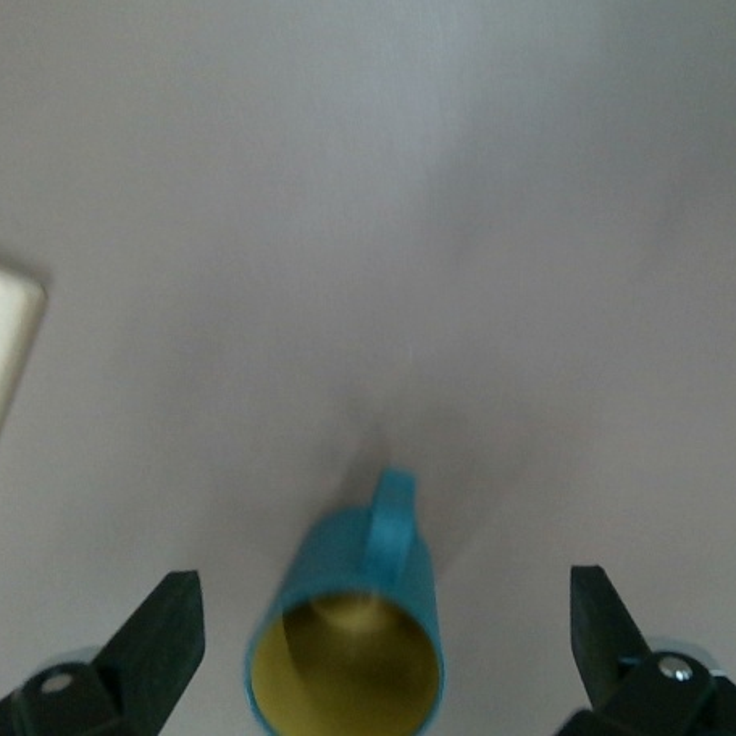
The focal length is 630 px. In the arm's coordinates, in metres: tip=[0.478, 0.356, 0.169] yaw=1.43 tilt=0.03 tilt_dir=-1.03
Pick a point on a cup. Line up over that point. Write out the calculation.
Cup: pixel (344, 659)
Where the gripper would land: (412, 423)
Error right in the picture ~ -0.034 m
Error up in the picture ~ -0.113 m
Picture right, in the arm's axes = (cos(yaw), sin(yaw)) = (cos(1.43), sin(1.43)) = (0.140, 0.990)
Picture up, in the arm's axes = (-sin(yaw), cos(yaw)) = (-0.990, 0.140)
Move = error right * picture right + error up * picture up = -0.034 * (0.140, 0.990) + (-0.113) * (-0.990, 0.140) = (0.107, -0.049) m
New position = tip + move = (0.478, 0.356) + (0.107, -0.049) = (0.585, 0.307) m
Length of the move = sqrt(0.107**2 + (-0.049)**2) = 0.118 m
Lined up to begin with (within 0.02 m)? 0.118 >= 0.02, so no
